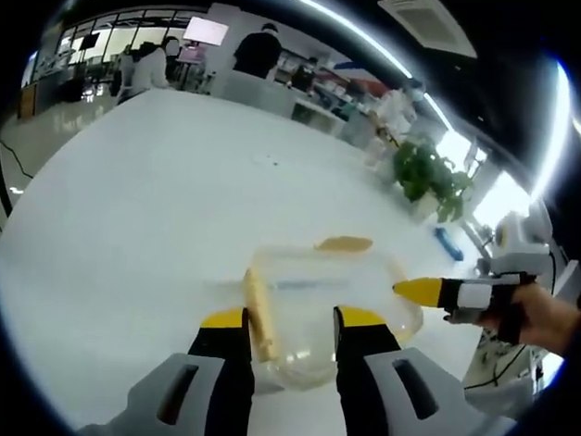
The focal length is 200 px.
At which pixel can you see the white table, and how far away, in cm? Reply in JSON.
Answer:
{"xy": [158, 226], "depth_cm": 18.9}

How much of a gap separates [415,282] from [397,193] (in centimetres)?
70.6

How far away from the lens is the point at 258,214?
28.0 centimetres

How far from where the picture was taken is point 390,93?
121.7cm

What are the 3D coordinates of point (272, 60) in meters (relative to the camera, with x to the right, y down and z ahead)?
(-0.199, -1.705, 1.610)

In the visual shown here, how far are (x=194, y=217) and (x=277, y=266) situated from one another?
120 millimetres

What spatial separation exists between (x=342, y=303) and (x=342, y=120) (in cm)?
296.2

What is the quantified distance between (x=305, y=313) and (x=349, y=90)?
204.76 inches

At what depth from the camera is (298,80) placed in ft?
10.125

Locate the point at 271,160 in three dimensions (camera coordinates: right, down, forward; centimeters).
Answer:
(-4.3, -13.2, 43.8)

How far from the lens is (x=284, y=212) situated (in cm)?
31.1

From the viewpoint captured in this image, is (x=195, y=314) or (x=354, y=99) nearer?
(x=195, y=314)

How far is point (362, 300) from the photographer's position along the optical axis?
23.7cm

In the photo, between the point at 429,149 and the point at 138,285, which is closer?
the point at 138,285

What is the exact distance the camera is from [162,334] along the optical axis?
11.5 cm

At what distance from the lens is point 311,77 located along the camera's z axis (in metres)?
3.079

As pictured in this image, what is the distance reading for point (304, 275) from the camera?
232 millimetres

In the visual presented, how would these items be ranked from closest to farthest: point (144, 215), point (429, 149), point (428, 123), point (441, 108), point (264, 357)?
point (264, 357) → point (144, 215) → point (429, 149) → point (441, 108) → point (428, 123)
